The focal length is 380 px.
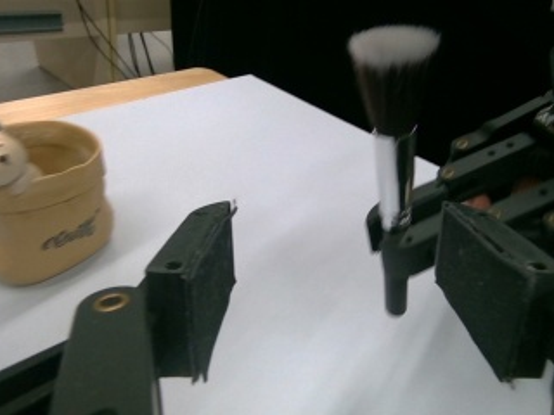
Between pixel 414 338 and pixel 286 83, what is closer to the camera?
pixel 414 338

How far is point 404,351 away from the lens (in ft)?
0.832

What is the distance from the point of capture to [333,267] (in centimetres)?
30.6

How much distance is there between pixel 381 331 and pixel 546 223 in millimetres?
151

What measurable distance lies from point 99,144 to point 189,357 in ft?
0.698

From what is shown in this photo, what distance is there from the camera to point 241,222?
13.01 inches

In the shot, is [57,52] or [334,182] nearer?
[334,182]

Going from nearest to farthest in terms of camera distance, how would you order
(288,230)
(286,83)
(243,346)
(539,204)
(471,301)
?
(471,301)
(539,204)
(243,346)
(288,230)
(286,83)

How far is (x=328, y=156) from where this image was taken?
17.76 inches

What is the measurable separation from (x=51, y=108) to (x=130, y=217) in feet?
0.815

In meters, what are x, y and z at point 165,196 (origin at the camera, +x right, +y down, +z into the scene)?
(-0.099, -0.010, 0.340)

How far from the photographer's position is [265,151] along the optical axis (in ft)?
1.424

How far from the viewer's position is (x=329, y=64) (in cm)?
104.3

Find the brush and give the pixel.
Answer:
[393,104]

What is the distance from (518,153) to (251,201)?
0.231 metres

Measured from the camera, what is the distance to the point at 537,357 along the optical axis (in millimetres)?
70

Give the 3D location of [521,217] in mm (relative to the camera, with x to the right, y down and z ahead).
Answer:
(99, 4, 146)

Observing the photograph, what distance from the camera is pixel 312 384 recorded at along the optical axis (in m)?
0.225
